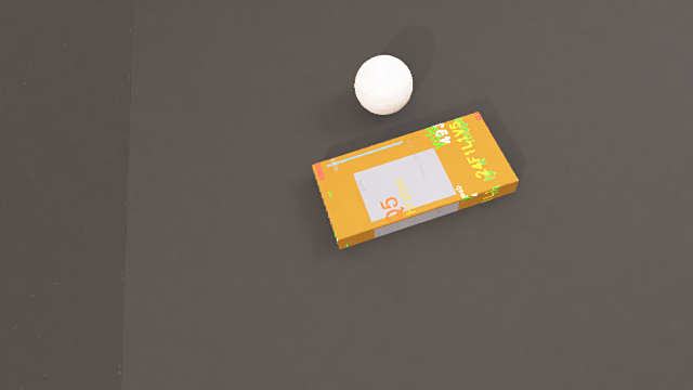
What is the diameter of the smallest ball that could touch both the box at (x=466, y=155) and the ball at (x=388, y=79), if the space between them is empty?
3.1 centimetres.
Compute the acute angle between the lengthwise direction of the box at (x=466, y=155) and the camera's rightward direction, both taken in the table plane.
17 degrees.
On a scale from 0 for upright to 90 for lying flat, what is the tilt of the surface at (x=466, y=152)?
90 degrees.
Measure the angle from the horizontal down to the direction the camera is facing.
59 degrees.
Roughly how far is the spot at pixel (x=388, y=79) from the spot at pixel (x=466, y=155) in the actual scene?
10.3 centimetres.
